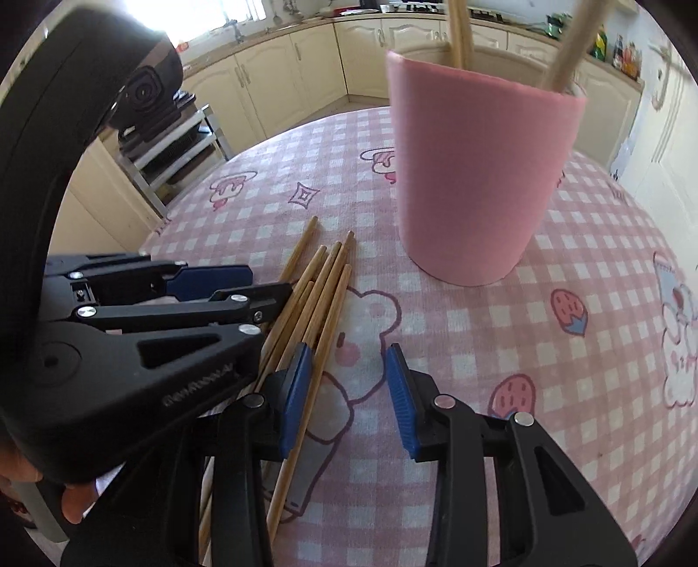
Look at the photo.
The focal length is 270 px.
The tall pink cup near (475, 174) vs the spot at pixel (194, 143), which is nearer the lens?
the tall pink cup near (475, 174)

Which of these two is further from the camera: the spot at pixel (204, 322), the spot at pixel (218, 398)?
the spot at pixel (204, 322)

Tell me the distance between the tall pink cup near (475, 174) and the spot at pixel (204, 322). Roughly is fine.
11 centimetres

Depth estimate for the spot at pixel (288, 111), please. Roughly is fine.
149 centimetres

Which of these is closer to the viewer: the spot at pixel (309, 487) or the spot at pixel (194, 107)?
the spot at pixel (309, 487)

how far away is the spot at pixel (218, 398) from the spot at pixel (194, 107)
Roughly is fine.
88 centimetres

